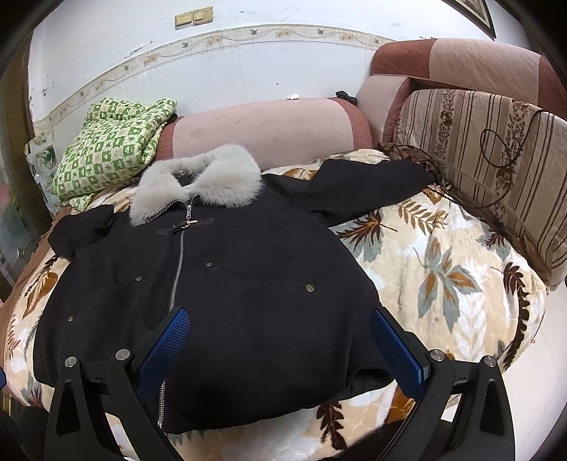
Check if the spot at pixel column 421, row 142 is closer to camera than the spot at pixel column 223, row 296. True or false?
False.
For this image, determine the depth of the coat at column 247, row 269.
About 280 mm.
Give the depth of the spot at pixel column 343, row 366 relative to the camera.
About 154 mm.
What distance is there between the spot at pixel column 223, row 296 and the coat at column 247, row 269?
About 54 mm.
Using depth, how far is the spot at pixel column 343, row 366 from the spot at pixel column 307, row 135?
About 689 mm.
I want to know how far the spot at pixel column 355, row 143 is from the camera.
About 695 mm.
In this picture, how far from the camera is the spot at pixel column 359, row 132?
About 690 mm.
